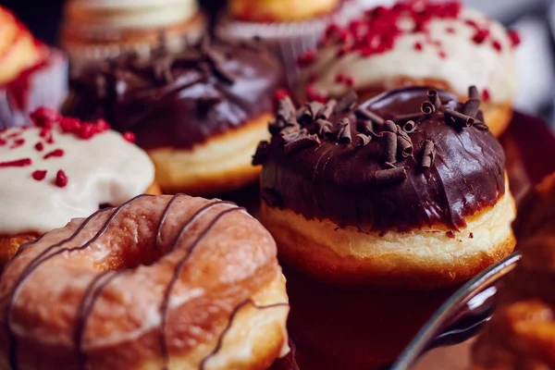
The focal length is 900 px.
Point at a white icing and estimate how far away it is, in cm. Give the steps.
Position in the image: (428, 59)
Edge pixels: (304, 70), (513, 54)
Apparent size = √((513 - 304)² + (70 - 54)²) = 210 px
Actual size ≈ 9.2 cm
Depth = focal length · actual size / apparent size = 900 · 9.2 / 210 = 39.4 cm
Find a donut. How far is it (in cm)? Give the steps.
Position in the image: (387, 189)
Edge pixels: (261, 178), (512, 202)
Apparent size = √((512 - 261)² + (202 - 178)²) = 252 px
Actual size ≈ 8.7 cm
Depth = focal length · actual size / apparent size = 900 · 8.7 / 252 = 31.1 cm
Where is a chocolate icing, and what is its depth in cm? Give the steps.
Position in the image: (380, 179)
Edge pixels: (262, 174), (504, 157)
Apparent size = √((504 - 262)² + (174 - 157)²) = 243 px
Actual size ≈ 8.3 cm
Depth = focal length · actual size / apparent size = 900 · 8.3 / 243 = 30.7 cm
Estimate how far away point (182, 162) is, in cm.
38.6
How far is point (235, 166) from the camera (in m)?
0.39
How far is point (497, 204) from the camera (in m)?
0.32
